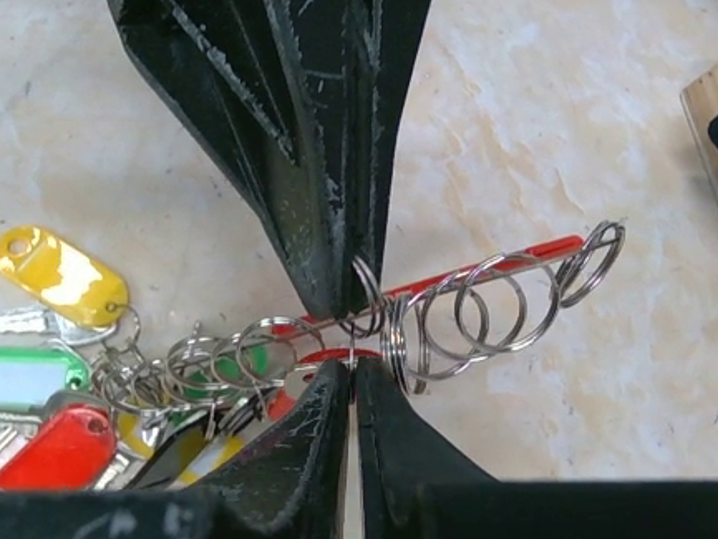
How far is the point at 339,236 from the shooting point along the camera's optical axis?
0.128 meters

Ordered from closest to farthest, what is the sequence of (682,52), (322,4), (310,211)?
(322,4)
(310,211)
(682,52)

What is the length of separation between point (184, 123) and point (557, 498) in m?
0.129

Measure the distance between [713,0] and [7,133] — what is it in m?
0.409

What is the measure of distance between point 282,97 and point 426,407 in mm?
167

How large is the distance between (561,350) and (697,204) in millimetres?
129

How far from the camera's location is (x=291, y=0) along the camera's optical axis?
10.1 cm

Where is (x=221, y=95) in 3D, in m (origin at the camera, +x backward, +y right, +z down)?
(-0.148, -0.031, -0.039)

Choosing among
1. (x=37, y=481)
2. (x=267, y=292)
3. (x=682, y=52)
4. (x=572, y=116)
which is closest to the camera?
(x=37, y=481)

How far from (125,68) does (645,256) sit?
0.257 metres

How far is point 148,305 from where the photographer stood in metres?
0.238

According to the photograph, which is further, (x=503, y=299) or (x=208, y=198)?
(x=503, y=299)

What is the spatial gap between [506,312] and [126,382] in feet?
0.524

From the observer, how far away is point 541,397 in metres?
0.279

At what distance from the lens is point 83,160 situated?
0.810ft

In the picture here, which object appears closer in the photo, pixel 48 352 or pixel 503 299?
pixel 48 352

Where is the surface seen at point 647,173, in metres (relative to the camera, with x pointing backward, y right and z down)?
(-0.341, 0.153, -0.051)

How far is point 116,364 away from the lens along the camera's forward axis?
226mm

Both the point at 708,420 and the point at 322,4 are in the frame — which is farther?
the point at 708,420

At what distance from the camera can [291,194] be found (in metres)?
0.134

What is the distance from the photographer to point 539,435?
10.78 inches

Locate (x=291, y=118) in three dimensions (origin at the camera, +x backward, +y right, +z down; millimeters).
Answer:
(-124, -13, -29)

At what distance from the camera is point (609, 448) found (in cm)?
28.2
